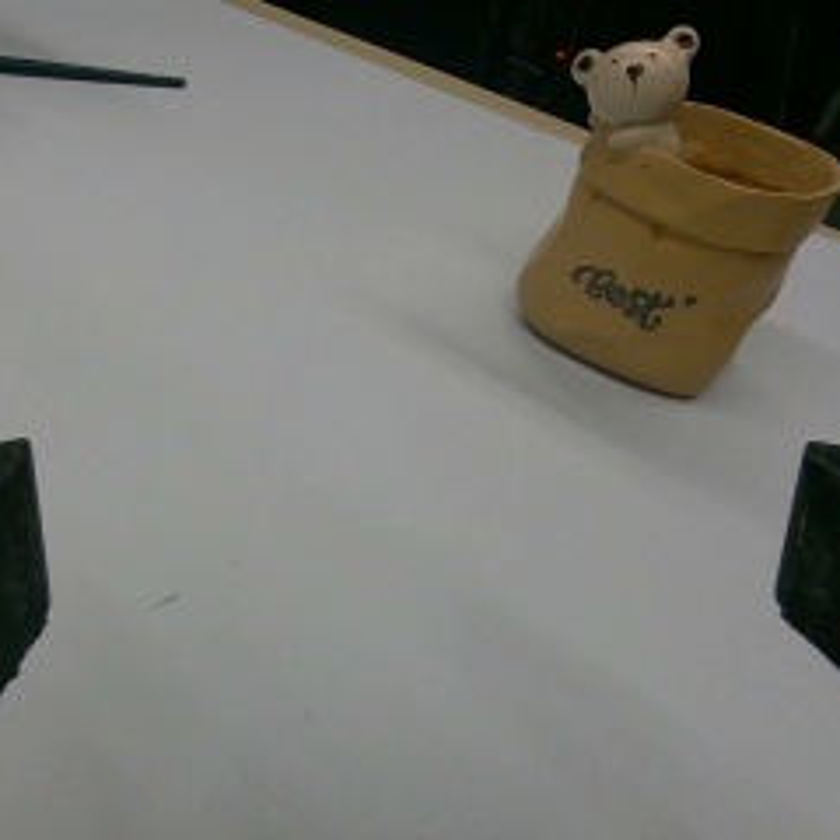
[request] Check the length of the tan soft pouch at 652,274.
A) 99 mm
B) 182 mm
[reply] A
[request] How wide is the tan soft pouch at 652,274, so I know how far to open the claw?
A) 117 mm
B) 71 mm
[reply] B
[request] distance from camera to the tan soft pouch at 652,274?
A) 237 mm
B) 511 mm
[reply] A
